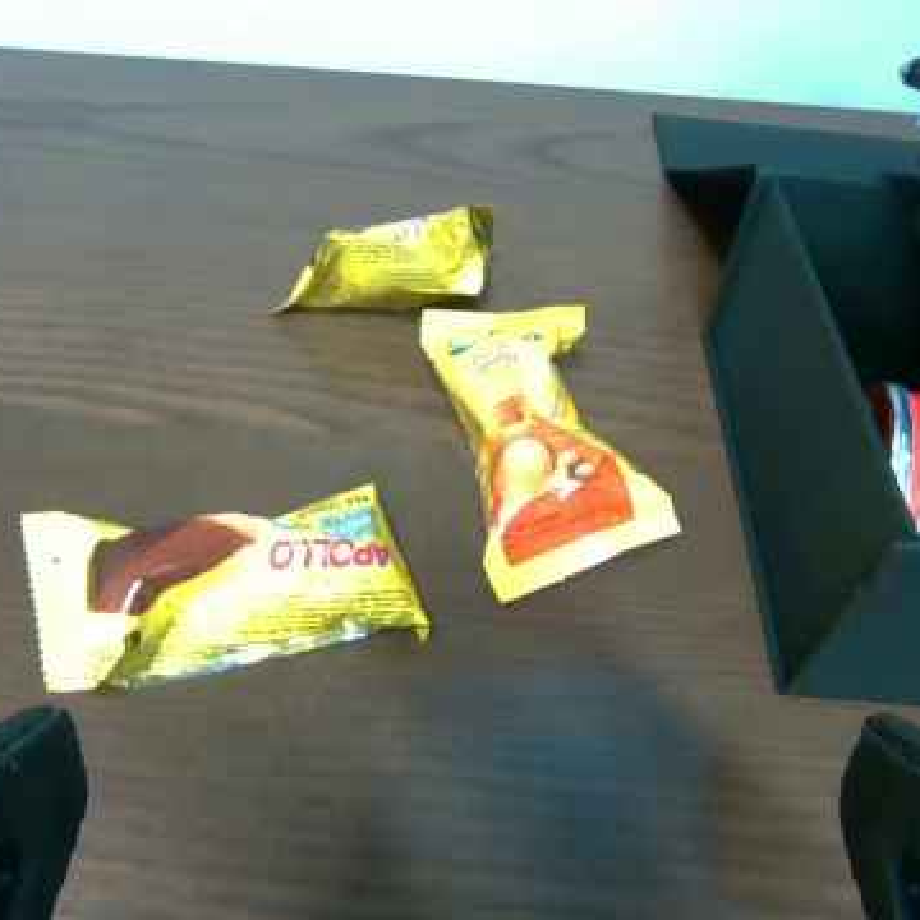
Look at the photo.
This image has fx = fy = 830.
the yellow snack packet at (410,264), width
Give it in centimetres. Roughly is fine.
About 4 cm, judging by the image.
